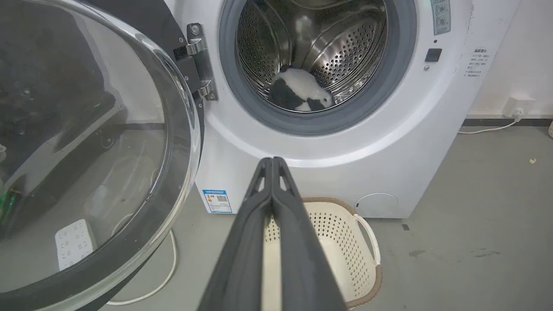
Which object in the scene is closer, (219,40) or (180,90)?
(180,90)

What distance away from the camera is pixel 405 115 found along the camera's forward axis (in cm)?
42.2

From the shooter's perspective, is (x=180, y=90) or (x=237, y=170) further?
(x=237, y=170)

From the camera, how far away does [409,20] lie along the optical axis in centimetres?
32.1

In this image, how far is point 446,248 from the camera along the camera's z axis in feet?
1.84

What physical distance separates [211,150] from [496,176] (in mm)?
1005

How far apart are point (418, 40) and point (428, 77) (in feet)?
0.23

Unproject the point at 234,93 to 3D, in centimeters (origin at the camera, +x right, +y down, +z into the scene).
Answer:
(-8.3, -11.6, 42.4)

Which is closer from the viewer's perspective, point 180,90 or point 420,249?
point 180,90

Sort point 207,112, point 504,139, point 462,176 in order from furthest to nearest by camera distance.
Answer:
1. point 504,139
2. point 462,176
3. point 207,112

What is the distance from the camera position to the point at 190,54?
0.35 meters

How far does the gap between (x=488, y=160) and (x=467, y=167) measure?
12.1cm

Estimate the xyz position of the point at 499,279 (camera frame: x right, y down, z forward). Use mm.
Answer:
(557, 320, 484)

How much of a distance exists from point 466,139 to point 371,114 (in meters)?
0.82

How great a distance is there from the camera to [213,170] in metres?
0.54

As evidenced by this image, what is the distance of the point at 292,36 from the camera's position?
2.250 ft

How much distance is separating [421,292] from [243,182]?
508 millimetres

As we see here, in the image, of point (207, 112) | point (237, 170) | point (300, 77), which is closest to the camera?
point (207, 112)

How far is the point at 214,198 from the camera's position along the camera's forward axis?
2.011ft

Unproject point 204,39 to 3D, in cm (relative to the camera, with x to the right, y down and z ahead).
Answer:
(-12.6, -19.6, 36.6)

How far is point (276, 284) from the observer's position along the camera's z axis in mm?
503

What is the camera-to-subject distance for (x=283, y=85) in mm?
613

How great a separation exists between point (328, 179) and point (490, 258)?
1.607ft
